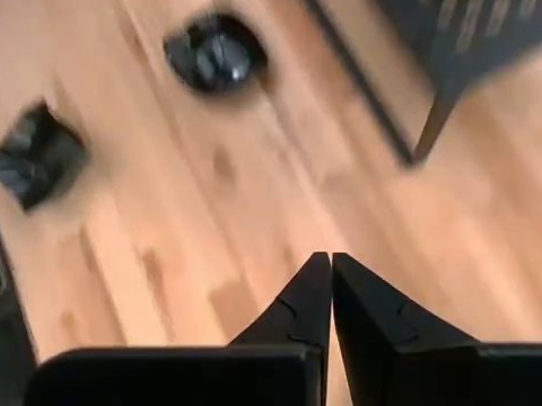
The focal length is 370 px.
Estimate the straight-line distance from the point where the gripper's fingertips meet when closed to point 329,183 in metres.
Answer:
0.224

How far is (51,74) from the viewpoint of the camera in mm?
428

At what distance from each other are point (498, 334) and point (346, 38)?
291mm

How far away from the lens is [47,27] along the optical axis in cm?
44.0

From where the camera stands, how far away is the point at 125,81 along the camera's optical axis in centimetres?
40.0

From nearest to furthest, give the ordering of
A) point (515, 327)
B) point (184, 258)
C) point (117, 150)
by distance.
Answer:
point (515, 327) < point (184, 258) < point (117, 150)

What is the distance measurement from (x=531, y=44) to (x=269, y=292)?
26.1 centimetres

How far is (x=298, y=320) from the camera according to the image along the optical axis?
0.064 m

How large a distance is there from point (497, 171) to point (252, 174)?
8.41 inches

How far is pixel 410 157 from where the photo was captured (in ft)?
1.020

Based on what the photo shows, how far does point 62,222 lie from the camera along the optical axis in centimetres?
39.2

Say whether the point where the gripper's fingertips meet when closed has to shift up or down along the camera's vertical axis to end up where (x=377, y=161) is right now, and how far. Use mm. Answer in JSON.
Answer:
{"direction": "up", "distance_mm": 55}

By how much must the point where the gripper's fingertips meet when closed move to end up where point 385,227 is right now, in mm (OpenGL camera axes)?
(80, -2, -201)

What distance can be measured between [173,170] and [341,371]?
0.242 meters

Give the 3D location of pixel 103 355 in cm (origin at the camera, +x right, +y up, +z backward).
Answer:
(-1.6, -1.5, -3.6)

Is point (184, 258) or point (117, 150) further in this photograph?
point (117, 150)

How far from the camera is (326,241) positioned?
0.324m

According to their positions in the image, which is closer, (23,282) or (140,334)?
(140,334)

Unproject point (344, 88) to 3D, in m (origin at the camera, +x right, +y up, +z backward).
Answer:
(0.069, 0.106, -0.335)

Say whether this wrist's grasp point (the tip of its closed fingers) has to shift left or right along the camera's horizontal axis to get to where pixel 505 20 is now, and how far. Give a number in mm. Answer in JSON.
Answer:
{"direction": "right", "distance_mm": 90}

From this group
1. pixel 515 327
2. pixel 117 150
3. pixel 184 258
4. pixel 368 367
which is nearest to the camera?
pixel 368 367

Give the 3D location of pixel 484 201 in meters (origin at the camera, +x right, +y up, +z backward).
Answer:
(0.178, 0.001, -0.290)

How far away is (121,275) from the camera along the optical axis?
0.367 meters

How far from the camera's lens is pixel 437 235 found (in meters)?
0.296

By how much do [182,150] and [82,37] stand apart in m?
0.190

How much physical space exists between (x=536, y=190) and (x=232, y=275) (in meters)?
0.271

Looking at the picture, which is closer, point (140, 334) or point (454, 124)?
point (454, 124)
